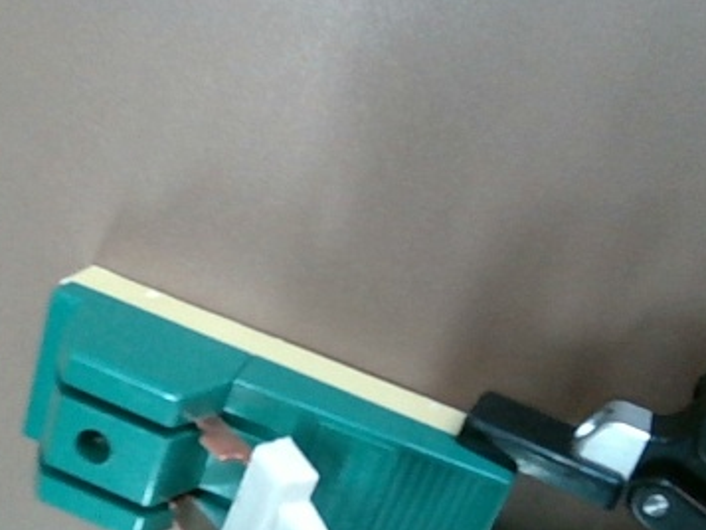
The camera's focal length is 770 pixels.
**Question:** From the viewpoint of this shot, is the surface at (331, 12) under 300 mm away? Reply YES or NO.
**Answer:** YES

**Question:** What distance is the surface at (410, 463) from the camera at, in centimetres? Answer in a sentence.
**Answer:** The estimated depth of the surface at (410, 463) from the camera is 17.1 cm.

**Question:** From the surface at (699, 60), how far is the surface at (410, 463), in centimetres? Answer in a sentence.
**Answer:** The direct distance between the surface at (699, 60) and the surface at (410, 463) works out to 10.6 cm.

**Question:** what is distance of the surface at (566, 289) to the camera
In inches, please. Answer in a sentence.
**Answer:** The camera sees the surface at (566, 289) at a depth of 7.3 in.

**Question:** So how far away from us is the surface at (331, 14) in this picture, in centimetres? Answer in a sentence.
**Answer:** The range from the camera to the surface at (331, 14) is 18.0 cm.

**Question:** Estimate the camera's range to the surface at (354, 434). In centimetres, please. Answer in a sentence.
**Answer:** In this image, the depth of the surface at (354, 434) is roughly 17.0 cm.

